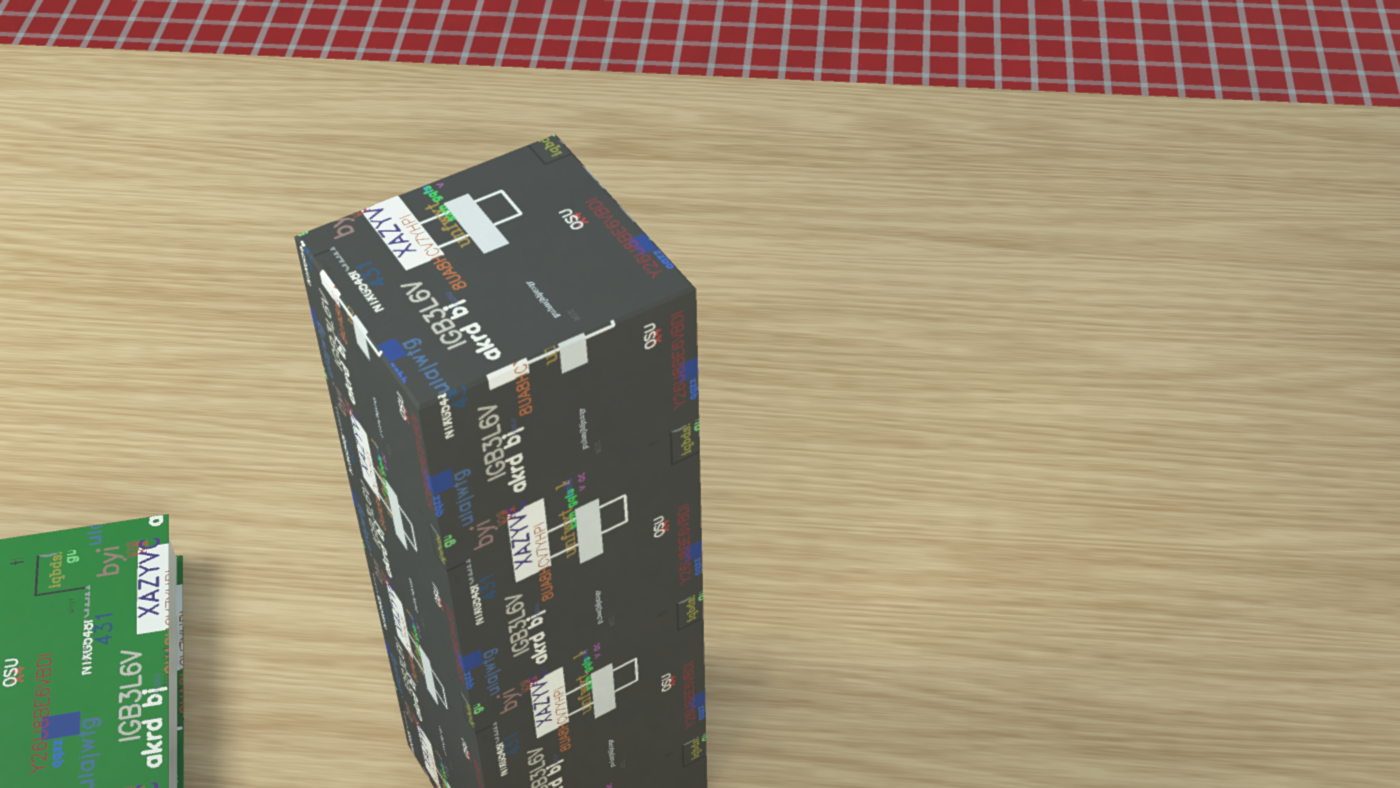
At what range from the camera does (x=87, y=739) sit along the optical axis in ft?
1.990

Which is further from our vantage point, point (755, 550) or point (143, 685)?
point (755, 550)

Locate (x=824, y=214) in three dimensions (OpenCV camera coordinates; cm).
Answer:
(5.2, -7.5, 80.9)

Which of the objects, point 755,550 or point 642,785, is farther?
point 755,550

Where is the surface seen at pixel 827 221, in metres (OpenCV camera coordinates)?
(0.053, -0.072, 0.806)

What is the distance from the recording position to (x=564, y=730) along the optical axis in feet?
1.787

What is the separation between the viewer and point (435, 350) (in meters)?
0.440

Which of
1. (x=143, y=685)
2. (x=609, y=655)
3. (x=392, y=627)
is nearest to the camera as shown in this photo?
(x=609, y=655)

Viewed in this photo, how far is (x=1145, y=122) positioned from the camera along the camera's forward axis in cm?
84.8

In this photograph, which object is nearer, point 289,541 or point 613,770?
point 613,770

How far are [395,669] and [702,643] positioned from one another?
0.102 metres

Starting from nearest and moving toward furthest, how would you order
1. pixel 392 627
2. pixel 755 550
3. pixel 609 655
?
pixel 609 655, pixel 392 627, pixel 755 550

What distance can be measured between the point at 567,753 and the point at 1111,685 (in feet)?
0.648

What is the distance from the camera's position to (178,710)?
2.102 feet

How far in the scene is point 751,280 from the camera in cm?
78.2

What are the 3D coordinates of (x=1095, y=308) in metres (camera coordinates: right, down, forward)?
(0.158, -0.034, 0.768)

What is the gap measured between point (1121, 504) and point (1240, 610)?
0.059m

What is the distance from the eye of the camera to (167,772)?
1.961ft

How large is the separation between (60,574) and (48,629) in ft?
0.076

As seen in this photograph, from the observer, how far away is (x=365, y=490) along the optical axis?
519mm

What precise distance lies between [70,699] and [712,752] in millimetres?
207

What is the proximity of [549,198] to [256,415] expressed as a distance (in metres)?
0.295

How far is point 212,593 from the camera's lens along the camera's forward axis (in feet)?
2.217
